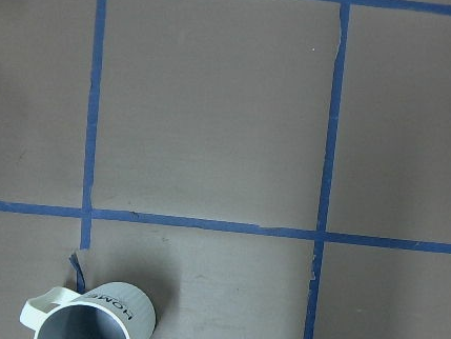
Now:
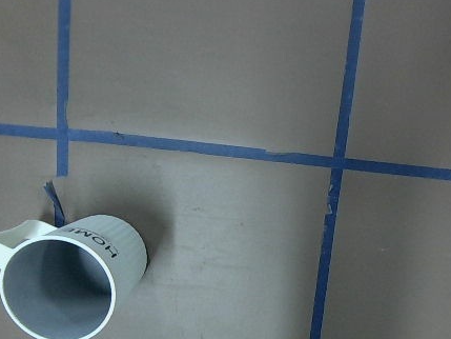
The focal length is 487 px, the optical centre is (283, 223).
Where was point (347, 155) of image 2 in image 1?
[328, 229]
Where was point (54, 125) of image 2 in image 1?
[79, 206]
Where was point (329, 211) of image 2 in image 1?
[313, 277]
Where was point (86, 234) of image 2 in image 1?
[107, 299]
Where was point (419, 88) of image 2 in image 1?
[386, 175]
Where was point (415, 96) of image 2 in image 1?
[383, 181]
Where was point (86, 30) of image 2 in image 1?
[111, 129]
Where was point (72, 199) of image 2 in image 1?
[92, 268]
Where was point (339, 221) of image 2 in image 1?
[322, 286]
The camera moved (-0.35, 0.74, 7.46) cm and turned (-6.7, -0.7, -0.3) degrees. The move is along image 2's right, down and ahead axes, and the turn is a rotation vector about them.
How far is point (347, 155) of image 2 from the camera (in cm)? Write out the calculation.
Match in image 1: (328, 229)
Lens distortion: small
Corrected for the turn = (328, 229) rotated by (6.7, 0.7, 0.3) degrees = (334, 172)
Shift in y = 172 - 155 = 17 px
Pixels from centre = 172 - 223 = -51 px
Depth = (focal length * move down - pixels from centre * move ahead) / shift = (487 * 0.74 - (-51) * 7.46) / 17 = (360.38 - (-380.46)) / 17 = 740.84 / 17 = 43.6 cm
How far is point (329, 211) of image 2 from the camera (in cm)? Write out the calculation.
Match in image 1: (313, 277)
Lens distortion: small
Corrected for the turn = (313, 277) rotated by (6.7, 0.7, 0.3) degrees = (319, 220)
Shift in x = 319 - 329 = -10 px
Pixels from centre = 319 - 283 = 36 px
Depth = (focal length * move right - pixels from centre * move ahead) / shift = (487 * (-0.35) - 36 * 7.46) / (-10) = (-170.45 - 268.56) / (-10) = -439.01 / (-10) = 43.9 cm
